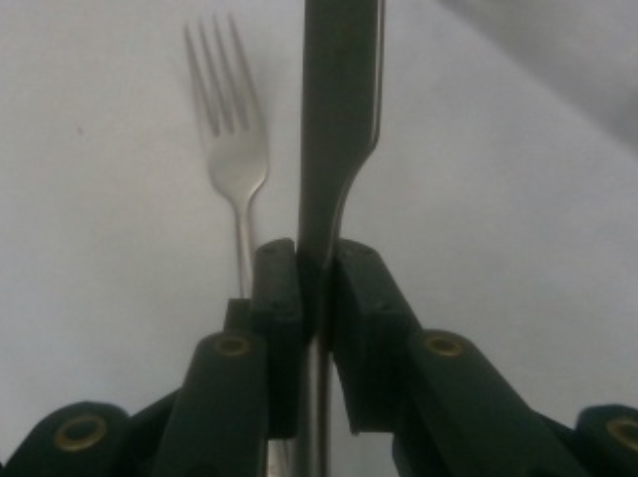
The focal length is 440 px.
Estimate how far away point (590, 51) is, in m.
0.156
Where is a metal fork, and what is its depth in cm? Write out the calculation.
Pixel: (230, 114)
Opposite edges: (207, 162), (267, 150)
Apparent size = √((267 − 207)² + (162 − 150)²) = 61 px
Real size ≈ 2.4 cm
Distance = focal length × real size ÷ apparent size = 440 × 2.4 ÷ 61 = 17.3 cm
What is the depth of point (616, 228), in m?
0.147
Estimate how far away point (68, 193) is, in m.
0.180
